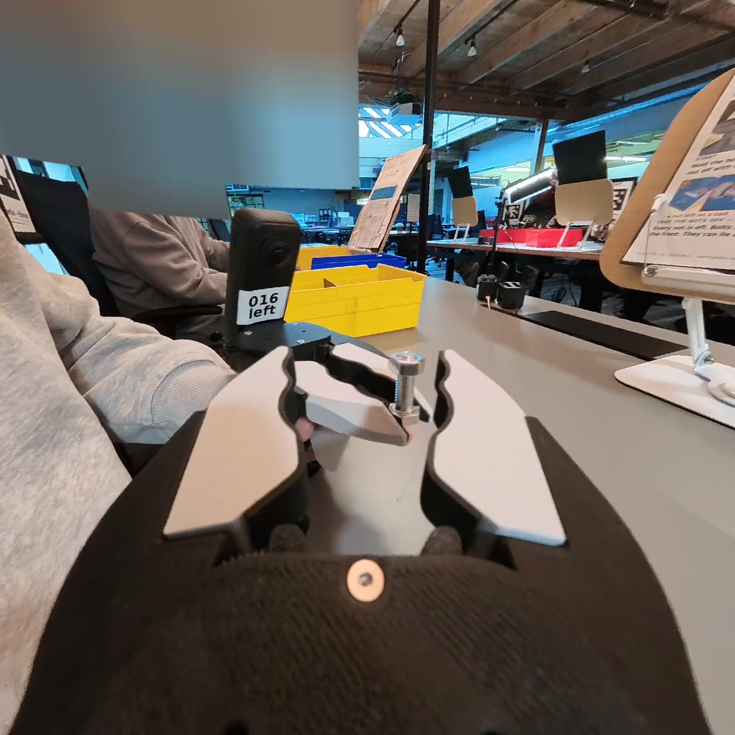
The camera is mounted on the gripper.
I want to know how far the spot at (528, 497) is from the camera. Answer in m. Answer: 0.068 meters, roughly.
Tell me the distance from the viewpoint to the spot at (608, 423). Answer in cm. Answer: The spot at (608, 423) sits about 32.2 centimeters away.
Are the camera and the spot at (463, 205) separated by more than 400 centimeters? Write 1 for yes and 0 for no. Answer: 0
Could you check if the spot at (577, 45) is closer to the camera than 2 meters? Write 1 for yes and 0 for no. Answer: 0
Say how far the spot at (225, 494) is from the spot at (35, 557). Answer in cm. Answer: Around 19.0 centimeters.
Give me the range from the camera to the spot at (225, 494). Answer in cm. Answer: 6.8 centimeters, roughly.
